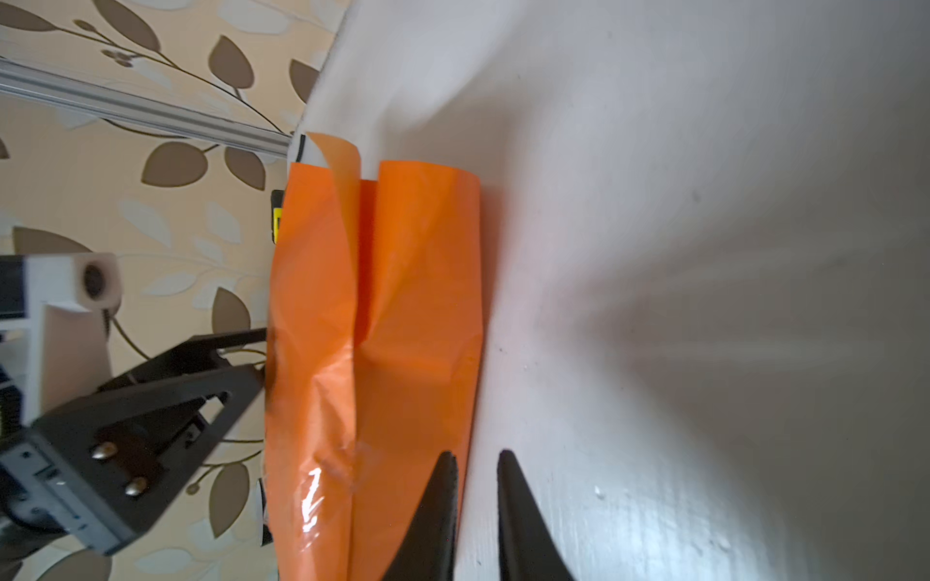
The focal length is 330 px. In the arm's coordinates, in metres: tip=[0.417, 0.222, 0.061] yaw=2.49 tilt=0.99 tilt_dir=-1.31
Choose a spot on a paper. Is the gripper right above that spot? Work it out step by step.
Paper: pixel (394, 326)
Going straight down, the gripper lands at: (570, 432)
Error right in the image ≈ -0.042 m
Error up in the image ≈ 0.037 m
Image right, in the arm's axes = (cos(yaw), sin(yaw)) = (cos(2.49), sin(2.49)) = (-0.795, 0.606)
Image up, in the arm's axes = (-sin(yaw), cos(yaw)) = (-0.606, -0.795)
Move = error right × image right + error up × image up = -0.042 × (-0.795, 0.606) + 0.037 × (-0.606, -0.795) = (0.011, -0.055) m
Goal = tip + move = (0.417, 0.222) + (0.011, -0.055) = (0.428, 0.167) m
Distance to move = √(0.011² + (-0.055)²) = 0.056 m
Lined up (within 0.02 m)? 0.056 ≥ 0.02, so no
